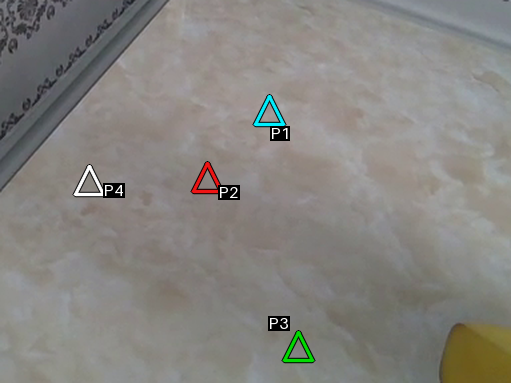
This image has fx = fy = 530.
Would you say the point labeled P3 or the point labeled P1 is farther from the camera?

point labeled P1

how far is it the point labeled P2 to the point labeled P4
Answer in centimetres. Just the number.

10.2

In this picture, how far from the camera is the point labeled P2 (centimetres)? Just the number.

45.7

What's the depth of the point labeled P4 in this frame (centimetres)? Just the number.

43.2

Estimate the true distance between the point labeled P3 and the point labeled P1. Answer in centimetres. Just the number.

22.9

